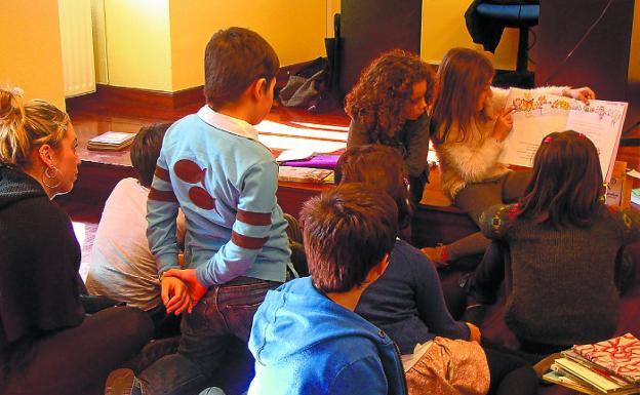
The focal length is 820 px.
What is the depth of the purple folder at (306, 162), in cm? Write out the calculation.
Edges: (280, 163), (336, 165)
Physical span ~ 23.9 cm
Span in the image = sqrt((336 - 280)**2 + (165 - 163)**2) = 56 px
Distance = focal length * physical span / span in the image = 820 * 23.9 / 56 = 350.0 cm
